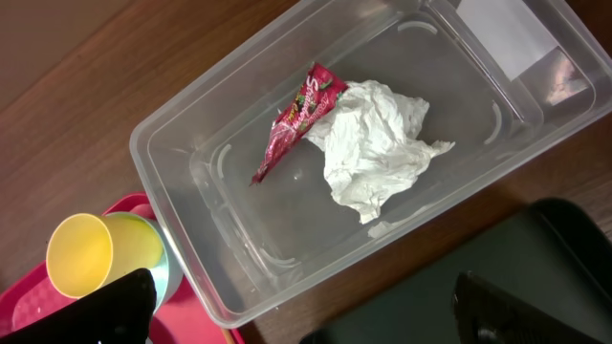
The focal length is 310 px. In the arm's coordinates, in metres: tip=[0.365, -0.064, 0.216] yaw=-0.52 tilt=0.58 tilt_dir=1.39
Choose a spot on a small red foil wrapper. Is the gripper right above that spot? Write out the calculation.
Small red foil wrapper: at (321, 89)
Where the gripper would land: (350, 231)
Gap right in the picture ≈ -0.023 m
Gap up in the picture ≈ 0.135 m
Picture right, in the arm's axes = (cos(yaw), sin(yaw)) = (cos(-0.52), sin(-0.52)) = (0.868, -0.497)
Picture up, in the arm's axes = (-sin(yaw), cos(yaw)) = (0.497, 0.868)
Move = gap right * picture right + gap up * picture up = -0.023 * (0.868, -0.497) + 0.135 * (0.497, 0.868) = (0.047, 0.129) m
Target = tip + move = (0.365, -0.064) + (0.047, 0.129) = (0.412, 0.065) m
Distance to move = sqrt(0.047^2 + 0.129^2) = 0.137 m
Lined up (within 0.02 m)? 0.137 >= 0.02, so no
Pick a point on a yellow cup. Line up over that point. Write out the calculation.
Yellow cup: at (100, 247)
Where the gripper would land: (350, 231)
Gap right in the picture ≈ -0.243 m
Gap up in the picture ≈ -0.019 m
Picture right, in the arm's axes = (cos(yaw), sin(yaw)) = (cos(-0.52), sin(-0.52)) = (0.868, -0.497)
Picture up, in the arm's axes = (-sin(yaw), cos(yaw)) = (0.497, 0.868)
Move = gap right * picture right + gap up * picture up = -0.243 * (0.868, -0.497) + (-0.019) * (0.497, 0.868) = (-0.220, 0.104) m
Target = tip + move = (0.365, -0.064) + (-0.220, 0.104) = (0.145, 0.040) m
Distance to move = sqrt((-0.220)^2 + 0.104^2) = 0.243 m
Lined up before moving (within 0.02 m)? 0.243 >= 0.02, so no
